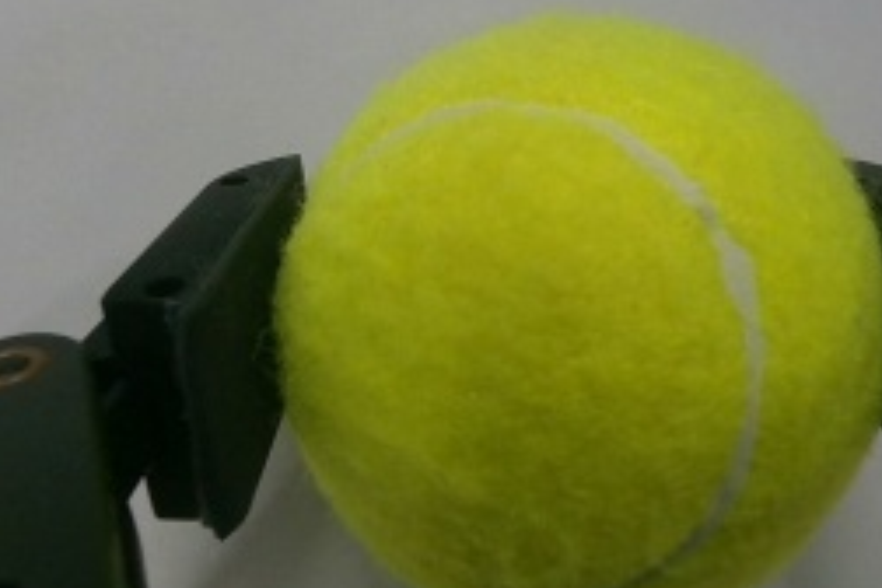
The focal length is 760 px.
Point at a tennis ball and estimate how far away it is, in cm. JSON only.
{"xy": [589, 334], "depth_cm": 5.3}
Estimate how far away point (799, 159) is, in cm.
5.8
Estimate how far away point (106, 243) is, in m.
0.115
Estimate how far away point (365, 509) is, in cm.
6.0
